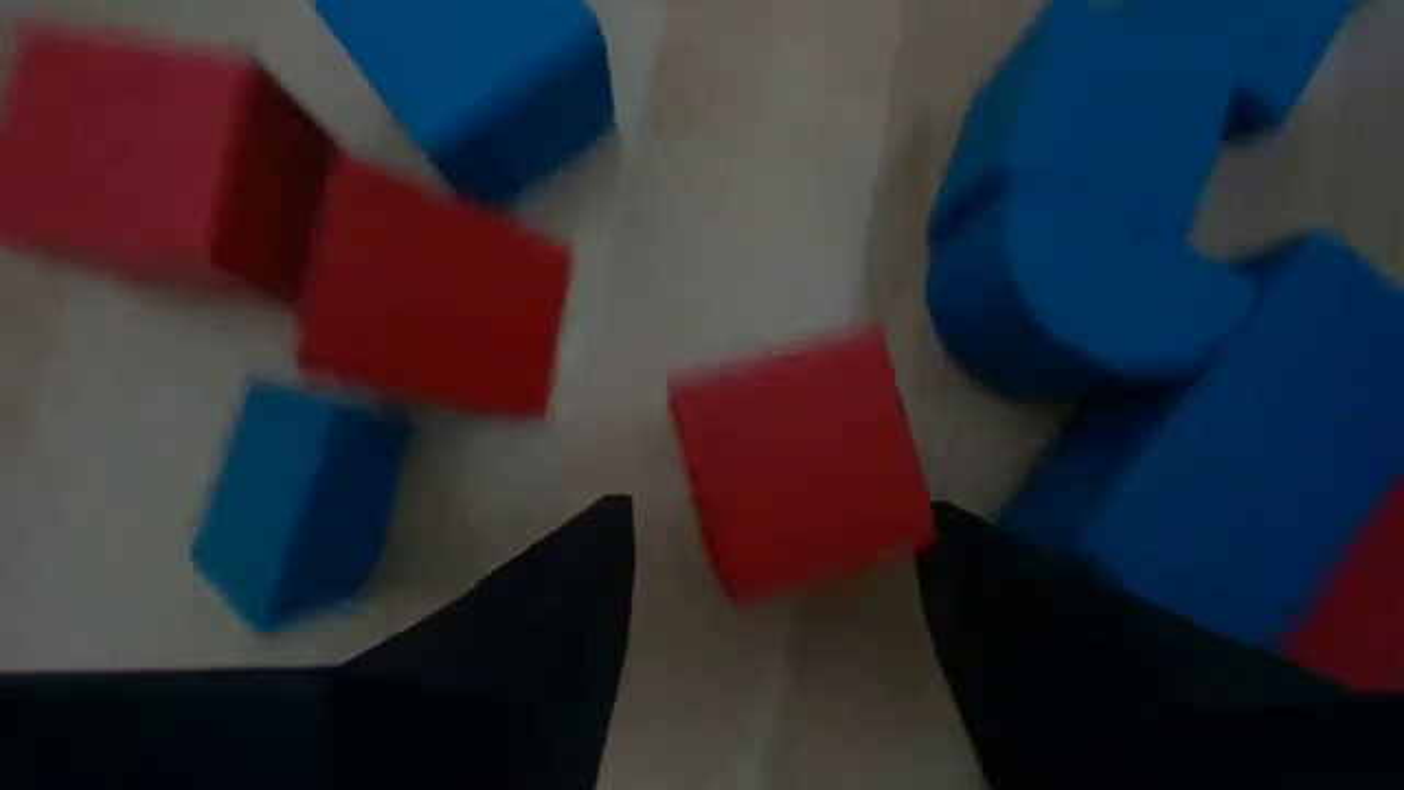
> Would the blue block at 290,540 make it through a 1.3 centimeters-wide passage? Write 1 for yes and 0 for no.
0
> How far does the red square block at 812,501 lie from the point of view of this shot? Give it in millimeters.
91 millimeters
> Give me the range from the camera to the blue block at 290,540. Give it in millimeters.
93 millimeters
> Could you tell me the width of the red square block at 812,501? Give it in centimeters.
2.8 centimeters
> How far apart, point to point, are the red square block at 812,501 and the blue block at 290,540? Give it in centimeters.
6.8 centimeters
